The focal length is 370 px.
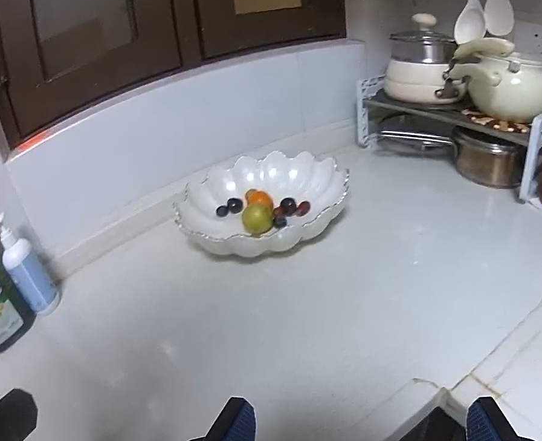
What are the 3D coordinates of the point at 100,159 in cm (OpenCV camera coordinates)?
(-31.2, -12.1, 62.1)

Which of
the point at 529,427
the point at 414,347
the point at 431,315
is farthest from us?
the point at 431,315

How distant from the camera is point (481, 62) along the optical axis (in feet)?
1.866

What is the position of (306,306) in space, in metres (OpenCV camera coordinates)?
(0.043, 0.106, 0.451)

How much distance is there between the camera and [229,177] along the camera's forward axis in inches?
27.46

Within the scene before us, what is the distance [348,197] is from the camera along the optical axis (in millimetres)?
660

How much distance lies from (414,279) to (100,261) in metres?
0.547

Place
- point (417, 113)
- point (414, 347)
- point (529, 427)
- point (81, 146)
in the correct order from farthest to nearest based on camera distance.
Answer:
point (417, 113) > point (81, 146) > point (414, 347) > point (529, 427)

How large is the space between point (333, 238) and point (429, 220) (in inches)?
6.31

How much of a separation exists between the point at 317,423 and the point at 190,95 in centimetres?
58.5

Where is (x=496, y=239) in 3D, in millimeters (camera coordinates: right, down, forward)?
(339, 18, 493)

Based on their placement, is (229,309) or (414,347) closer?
(414,347)

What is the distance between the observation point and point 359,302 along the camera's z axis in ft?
1.434

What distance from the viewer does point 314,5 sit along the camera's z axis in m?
0.763

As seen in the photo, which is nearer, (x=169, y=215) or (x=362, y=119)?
(x=169, y=215)

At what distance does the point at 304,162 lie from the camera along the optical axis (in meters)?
0.687

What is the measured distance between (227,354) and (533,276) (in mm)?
419

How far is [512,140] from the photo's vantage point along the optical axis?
0.530 metres

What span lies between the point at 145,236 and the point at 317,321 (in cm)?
40.8

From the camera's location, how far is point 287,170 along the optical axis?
701mm

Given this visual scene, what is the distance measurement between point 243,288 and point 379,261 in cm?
19.1

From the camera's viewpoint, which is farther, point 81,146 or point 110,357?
point 81,146

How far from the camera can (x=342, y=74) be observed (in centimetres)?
80.5
